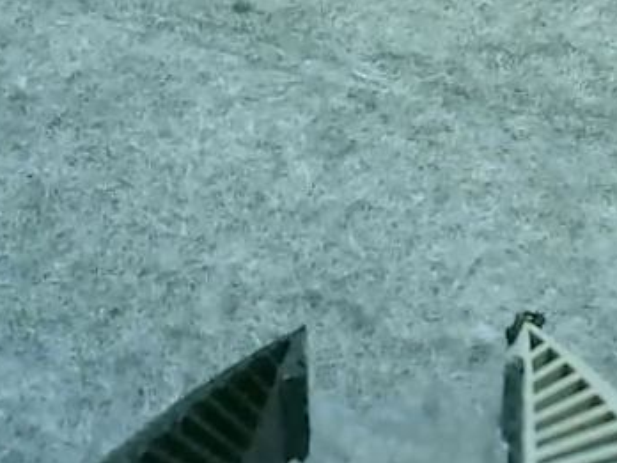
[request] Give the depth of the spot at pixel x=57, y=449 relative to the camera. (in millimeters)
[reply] 174 millimeters
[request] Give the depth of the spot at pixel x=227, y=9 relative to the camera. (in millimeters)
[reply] 217 millimeters
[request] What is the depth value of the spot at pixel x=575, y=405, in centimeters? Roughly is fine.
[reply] 10 centimeters
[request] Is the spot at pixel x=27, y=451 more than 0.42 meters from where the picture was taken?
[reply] Nope
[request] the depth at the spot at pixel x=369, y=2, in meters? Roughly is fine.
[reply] 0.21 meters
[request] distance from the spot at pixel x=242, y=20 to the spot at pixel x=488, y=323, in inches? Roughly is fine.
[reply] 4 inches
